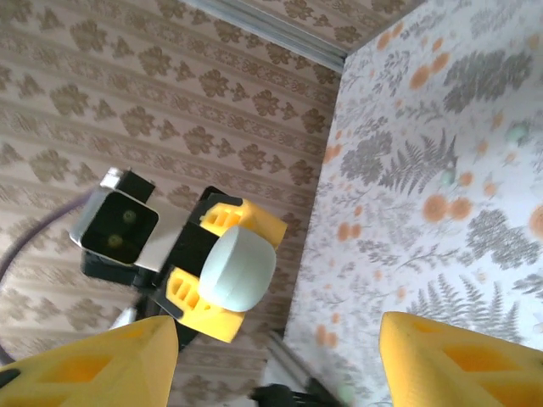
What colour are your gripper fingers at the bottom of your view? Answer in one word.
Yellow

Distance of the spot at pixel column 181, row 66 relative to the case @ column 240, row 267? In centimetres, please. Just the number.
72.6

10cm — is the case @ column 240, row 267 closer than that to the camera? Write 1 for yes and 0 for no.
0

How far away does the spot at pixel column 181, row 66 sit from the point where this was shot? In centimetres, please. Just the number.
75.7

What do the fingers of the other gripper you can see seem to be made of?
They seem to be made of plastic.

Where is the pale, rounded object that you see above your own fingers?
It is held between the fingers of another gripper.

